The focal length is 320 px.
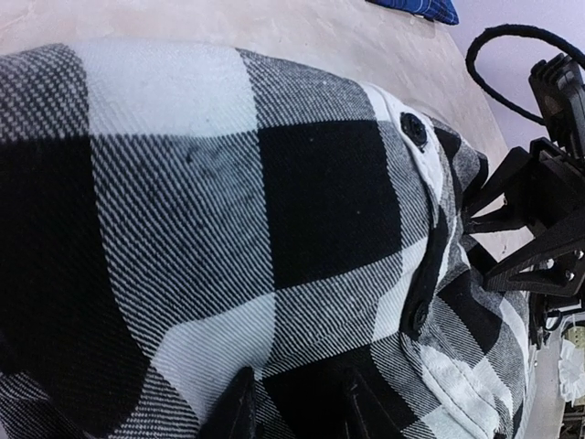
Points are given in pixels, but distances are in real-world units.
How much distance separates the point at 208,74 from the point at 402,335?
9.9cm

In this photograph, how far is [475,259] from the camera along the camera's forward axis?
16.8 cm

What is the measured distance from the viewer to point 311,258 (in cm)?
7.9

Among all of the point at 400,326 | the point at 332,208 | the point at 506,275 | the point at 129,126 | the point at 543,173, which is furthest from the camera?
the point at 543,173

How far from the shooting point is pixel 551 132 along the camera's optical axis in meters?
0.15

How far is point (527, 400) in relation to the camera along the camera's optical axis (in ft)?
0.95

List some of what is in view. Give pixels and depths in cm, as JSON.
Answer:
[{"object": "check cloth", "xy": [274, 183], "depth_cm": 7.1}]

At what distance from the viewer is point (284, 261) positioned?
0.07 meters

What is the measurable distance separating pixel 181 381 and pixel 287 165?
0.06 metres

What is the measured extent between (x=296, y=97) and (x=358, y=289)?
5.3 cm

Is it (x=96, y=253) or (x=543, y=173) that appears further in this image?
(x=543, y=173)

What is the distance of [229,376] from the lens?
0.08m

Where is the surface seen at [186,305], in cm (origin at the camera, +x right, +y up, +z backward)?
(-2.3, -1.8, -6.6)

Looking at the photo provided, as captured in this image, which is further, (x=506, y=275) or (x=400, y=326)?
(x=506, y=275)

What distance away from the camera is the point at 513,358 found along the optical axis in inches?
4.98

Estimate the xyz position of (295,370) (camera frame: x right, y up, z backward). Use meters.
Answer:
(0.001, -0.043, -0.085)

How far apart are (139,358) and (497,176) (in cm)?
22.0

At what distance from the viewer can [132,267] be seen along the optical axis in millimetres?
58
